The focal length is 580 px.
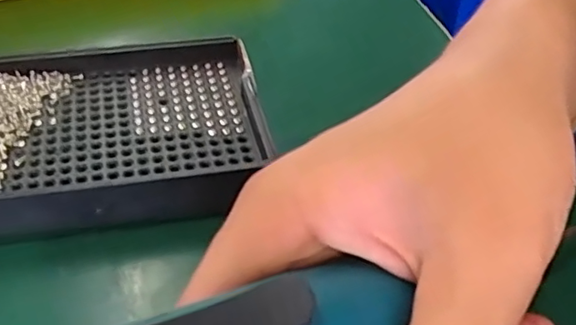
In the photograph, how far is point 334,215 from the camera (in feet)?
0.482

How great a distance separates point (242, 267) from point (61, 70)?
157mm

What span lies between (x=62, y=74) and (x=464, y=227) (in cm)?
19.2

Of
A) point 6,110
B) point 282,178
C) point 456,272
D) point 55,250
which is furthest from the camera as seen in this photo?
point 6,110

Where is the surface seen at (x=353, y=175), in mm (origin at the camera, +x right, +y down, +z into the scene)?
(16, 3, 148)

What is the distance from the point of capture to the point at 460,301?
0.131m

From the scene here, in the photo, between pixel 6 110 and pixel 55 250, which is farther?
pixel 6 110

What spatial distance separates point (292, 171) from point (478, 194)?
45 mm

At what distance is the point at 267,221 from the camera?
149 mm

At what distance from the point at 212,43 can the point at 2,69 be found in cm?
9.6

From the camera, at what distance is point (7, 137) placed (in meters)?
0.224

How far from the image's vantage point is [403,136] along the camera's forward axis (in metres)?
0.151

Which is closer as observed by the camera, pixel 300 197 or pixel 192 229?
pixel 300 197

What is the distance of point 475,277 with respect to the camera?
13.2cm

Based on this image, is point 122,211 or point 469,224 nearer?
point 469,224

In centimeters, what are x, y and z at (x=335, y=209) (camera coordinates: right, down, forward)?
(1.2, 1.2, 14.7)

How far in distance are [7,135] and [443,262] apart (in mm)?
175

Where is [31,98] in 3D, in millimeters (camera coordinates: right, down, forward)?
(-110, -27, 242)

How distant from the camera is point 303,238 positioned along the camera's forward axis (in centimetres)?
14.8

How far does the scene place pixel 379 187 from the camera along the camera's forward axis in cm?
14.6

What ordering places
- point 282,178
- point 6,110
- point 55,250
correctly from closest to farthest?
point 282,178 < point 55,250 < point 6,110

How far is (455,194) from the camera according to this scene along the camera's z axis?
5.50 inches

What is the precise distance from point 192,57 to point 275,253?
0.150 m
